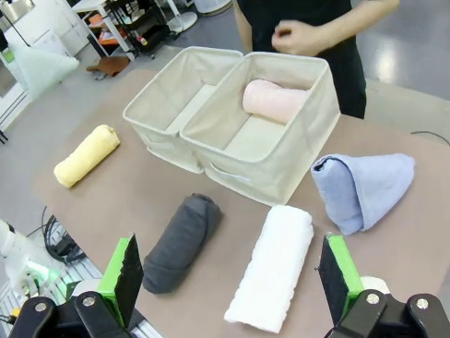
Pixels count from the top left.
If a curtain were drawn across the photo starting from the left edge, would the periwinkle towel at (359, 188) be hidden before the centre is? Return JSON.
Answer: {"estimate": "no"}
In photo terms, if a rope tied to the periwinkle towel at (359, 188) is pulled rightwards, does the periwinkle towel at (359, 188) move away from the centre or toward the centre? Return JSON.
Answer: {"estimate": "away from the centre"}
